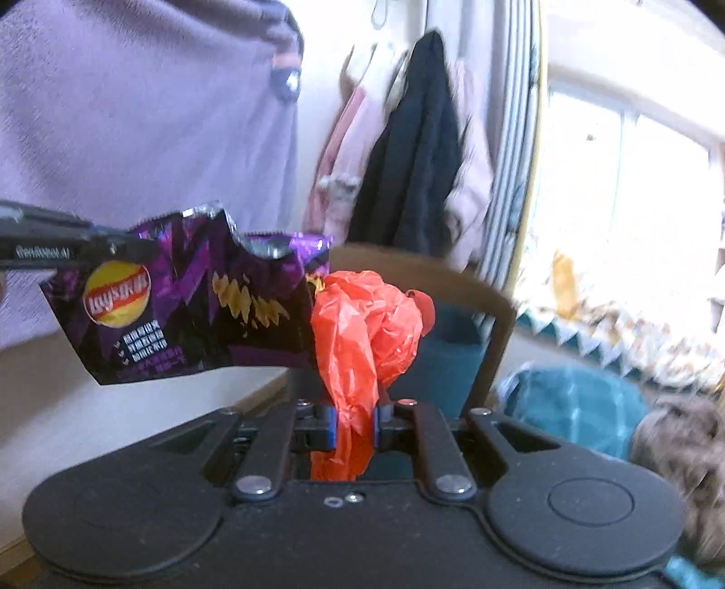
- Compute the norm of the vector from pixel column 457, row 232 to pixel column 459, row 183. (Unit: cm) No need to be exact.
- 18 centimeters.
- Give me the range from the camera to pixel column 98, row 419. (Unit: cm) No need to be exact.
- 64 centimeters.
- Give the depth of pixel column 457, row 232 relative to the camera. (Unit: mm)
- 1150 millimeters.
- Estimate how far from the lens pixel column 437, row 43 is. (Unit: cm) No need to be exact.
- 95 centimeters.
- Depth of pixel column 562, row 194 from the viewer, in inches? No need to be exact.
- 72 inches.
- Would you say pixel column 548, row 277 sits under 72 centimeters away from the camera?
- No.
